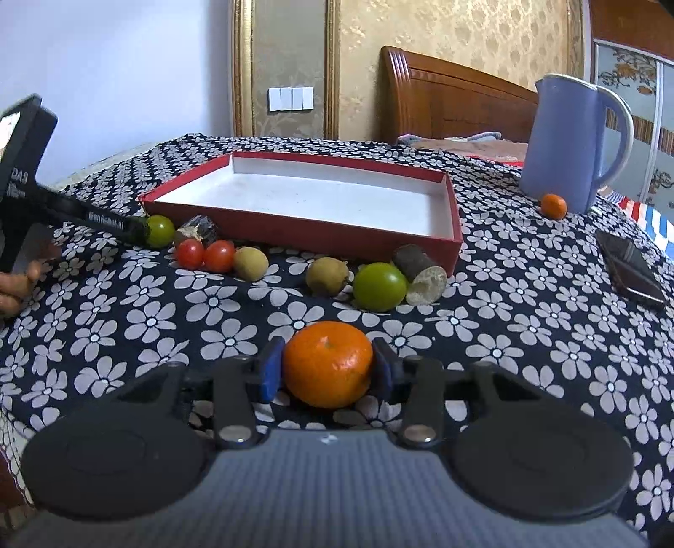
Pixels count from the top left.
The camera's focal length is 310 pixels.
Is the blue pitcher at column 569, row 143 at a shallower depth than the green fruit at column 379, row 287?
no

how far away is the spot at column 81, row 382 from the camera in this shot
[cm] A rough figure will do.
13

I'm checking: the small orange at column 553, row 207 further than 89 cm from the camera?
no

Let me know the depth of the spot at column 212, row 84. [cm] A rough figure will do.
98

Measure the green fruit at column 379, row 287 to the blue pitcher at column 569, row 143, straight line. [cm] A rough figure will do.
45

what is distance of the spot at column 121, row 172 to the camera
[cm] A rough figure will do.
55

